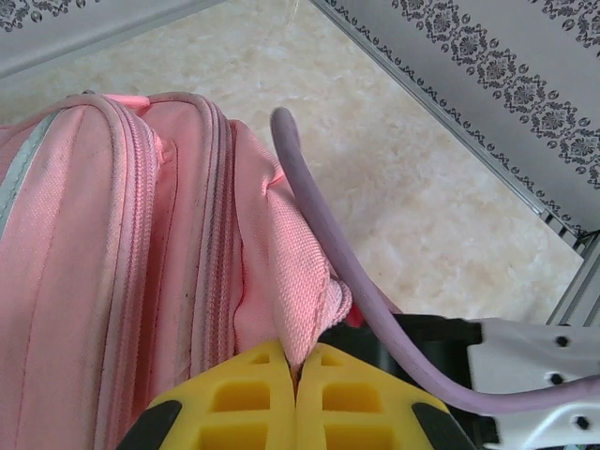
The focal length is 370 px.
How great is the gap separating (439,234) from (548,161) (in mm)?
264

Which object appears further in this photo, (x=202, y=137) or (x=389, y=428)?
(x=202, y=137)

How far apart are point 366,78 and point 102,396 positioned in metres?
0.61

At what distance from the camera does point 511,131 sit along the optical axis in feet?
2.06

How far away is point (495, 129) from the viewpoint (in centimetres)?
64.4

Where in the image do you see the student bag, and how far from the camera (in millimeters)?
(112, 281), 124 millimeters

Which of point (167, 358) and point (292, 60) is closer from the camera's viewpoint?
point (167, 358)

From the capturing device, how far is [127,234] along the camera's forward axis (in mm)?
128

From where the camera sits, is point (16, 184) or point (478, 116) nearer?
point (16, 184)

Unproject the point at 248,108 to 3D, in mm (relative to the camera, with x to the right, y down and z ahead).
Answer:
(-65, -175, 537)

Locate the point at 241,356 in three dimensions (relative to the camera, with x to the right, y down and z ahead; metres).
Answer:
(-0.012, 0.029, 0.082)

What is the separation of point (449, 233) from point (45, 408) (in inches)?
20.23

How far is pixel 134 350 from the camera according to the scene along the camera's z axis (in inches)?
4.94

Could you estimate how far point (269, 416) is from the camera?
6.0cm

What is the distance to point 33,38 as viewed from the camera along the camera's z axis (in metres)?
0.48

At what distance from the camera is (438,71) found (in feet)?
2.17

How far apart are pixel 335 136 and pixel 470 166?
0.752 ft

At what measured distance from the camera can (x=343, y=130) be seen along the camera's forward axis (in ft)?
1.84
